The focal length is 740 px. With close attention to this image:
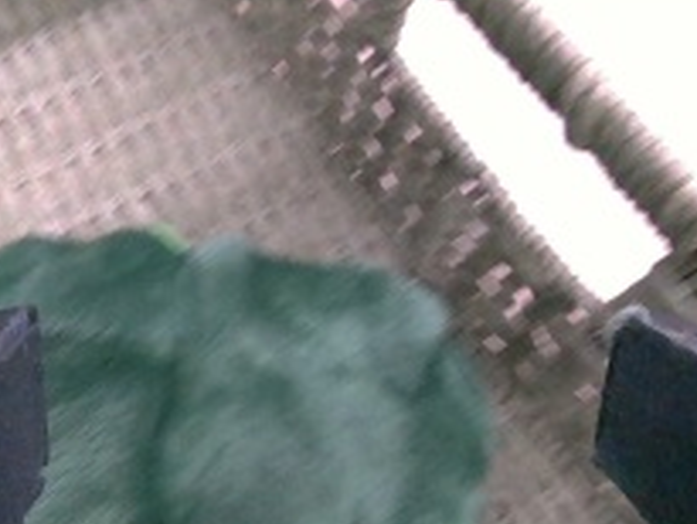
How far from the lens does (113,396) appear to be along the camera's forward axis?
0.165 meters

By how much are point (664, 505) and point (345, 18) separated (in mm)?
164

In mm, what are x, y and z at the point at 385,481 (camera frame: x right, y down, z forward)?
(8, 52, 173)

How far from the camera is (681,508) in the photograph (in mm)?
88

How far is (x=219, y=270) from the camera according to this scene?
17.8cm

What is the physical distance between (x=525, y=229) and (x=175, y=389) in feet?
0.305

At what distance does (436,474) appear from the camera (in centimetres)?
17.6

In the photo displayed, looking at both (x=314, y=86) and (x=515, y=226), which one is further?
(x=314, y=86)

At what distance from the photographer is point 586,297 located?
0.588 feet

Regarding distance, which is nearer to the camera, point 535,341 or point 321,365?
point 321,365

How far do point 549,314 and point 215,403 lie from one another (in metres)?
0.088

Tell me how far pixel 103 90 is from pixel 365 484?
0.565 ft

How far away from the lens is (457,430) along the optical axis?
0.587 ft

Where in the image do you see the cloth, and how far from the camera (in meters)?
(270, 471), 0.161 meters

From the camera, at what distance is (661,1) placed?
1.045 ft

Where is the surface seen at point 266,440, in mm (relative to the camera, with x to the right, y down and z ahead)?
(-19, 40, 163)

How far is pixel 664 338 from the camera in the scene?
9.1cm
